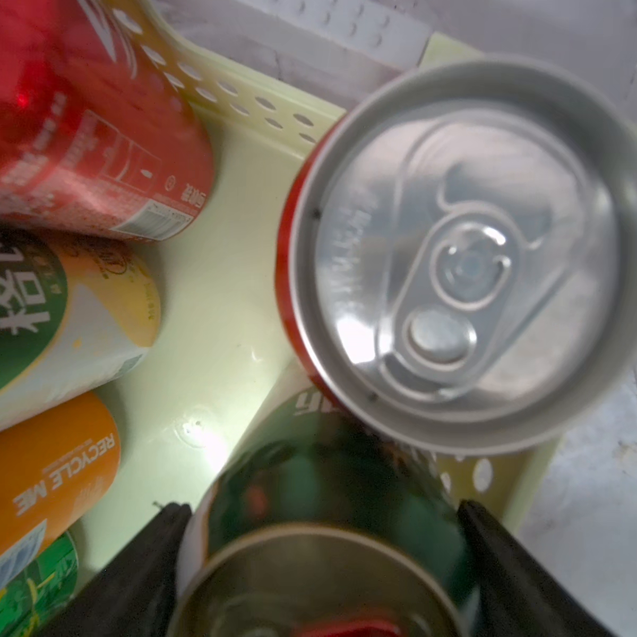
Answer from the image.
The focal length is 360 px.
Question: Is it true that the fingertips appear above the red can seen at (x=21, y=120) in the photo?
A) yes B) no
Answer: B

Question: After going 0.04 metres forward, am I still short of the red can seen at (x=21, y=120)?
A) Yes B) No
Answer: B

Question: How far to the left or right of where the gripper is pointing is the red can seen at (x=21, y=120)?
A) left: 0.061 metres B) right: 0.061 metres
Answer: A

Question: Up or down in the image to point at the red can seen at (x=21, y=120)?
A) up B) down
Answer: A

